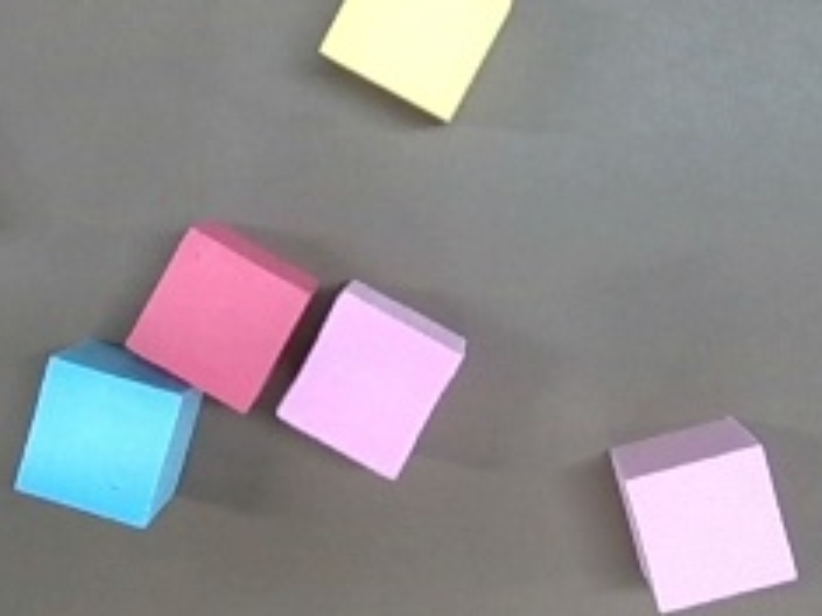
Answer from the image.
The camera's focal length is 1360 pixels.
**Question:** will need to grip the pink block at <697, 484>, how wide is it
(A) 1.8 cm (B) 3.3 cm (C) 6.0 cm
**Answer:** (C) 6.0 cm

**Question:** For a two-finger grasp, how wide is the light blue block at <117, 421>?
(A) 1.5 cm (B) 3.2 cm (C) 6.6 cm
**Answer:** (C) 6.6 cm

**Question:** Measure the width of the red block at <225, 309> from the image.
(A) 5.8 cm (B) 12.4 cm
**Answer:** (A) 5.8 cm

